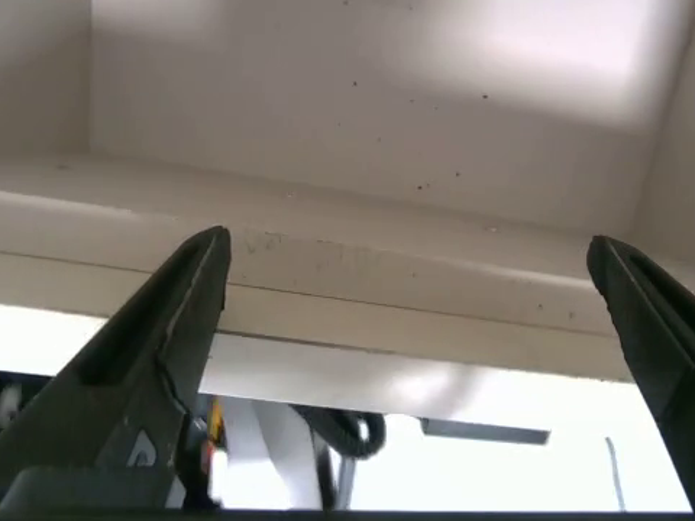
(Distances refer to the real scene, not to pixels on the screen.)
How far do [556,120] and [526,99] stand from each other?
23mm

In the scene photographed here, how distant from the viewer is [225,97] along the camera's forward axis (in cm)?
27.6

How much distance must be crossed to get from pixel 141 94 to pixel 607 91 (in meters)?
0.271

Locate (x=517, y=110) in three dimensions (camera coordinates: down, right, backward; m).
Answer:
(-0.089, 0.101, -0.275)

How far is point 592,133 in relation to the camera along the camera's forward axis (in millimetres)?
277

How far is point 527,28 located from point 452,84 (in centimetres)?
5.3

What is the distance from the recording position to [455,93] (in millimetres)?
274

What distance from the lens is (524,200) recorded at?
288 millimetres

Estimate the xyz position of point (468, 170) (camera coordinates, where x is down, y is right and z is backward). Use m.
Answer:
(-0.055, 0.074, -0.284)

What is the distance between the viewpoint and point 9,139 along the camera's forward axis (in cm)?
22.3

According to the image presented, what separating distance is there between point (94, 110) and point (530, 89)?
0.252m

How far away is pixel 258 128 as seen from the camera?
279 millimetres

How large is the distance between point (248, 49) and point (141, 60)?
0.197ft

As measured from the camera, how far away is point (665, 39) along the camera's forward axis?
0.262 meters

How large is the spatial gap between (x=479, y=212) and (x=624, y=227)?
0.094 m

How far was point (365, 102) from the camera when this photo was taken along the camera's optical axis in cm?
27.6

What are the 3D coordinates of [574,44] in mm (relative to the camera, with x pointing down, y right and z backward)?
(-126, 131, -265)

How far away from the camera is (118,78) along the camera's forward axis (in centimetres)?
27.4
